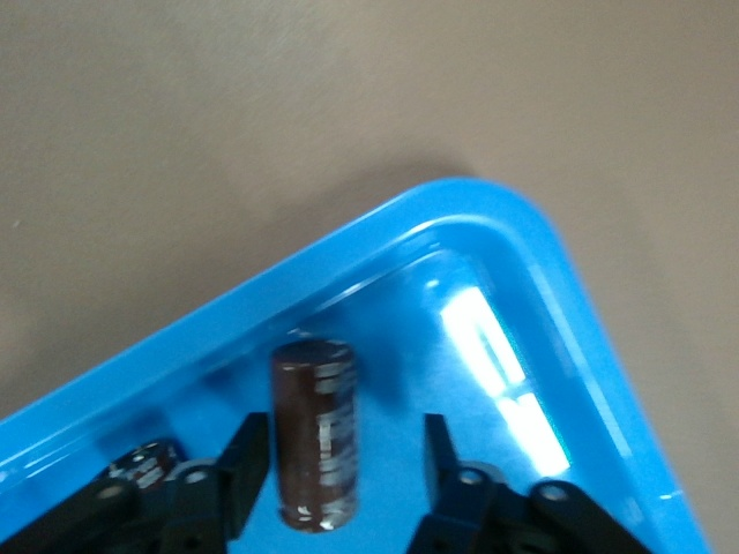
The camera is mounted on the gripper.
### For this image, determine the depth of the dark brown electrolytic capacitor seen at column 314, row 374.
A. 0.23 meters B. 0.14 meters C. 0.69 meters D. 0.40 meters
B

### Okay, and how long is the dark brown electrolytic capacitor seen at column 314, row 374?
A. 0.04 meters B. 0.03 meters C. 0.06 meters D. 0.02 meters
C

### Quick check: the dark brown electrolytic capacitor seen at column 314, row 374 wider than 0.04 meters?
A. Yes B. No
B

